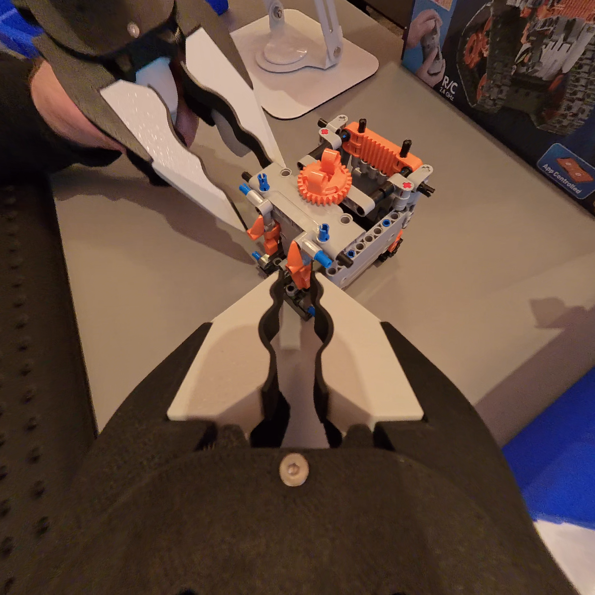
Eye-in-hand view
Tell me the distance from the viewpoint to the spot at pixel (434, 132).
28.1 cm.
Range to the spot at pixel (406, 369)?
7.6 cm.
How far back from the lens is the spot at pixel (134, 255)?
25.2 cm.
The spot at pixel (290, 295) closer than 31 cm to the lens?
Yes.
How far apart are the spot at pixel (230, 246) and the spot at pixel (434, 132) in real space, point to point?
26.1 cm.
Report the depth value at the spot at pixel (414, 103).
30.1 cm.
